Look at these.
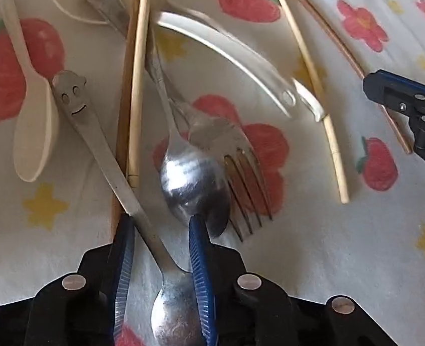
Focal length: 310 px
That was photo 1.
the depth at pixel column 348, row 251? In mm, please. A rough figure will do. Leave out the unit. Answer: 153
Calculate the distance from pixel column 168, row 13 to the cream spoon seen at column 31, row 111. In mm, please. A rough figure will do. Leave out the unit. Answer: 92
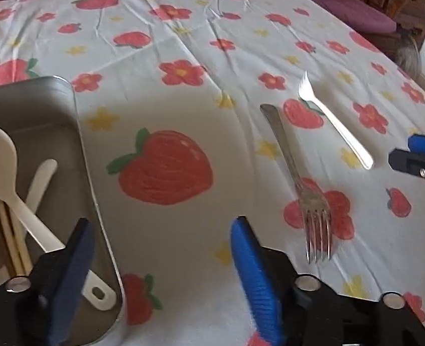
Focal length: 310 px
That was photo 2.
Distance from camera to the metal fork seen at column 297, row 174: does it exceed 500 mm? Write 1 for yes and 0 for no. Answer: 0
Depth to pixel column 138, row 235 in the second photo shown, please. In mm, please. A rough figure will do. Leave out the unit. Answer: 209
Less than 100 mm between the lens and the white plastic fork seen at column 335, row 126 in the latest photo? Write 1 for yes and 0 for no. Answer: 0
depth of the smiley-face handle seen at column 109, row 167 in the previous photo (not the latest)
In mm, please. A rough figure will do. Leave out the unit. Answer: 135
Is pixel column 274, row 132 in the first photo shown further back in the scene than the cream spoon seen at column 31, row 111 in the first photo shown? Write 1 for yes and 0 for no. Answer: 1
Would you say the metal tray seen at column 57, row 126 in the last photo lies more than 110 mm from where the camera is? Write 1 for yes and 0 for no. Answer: 1
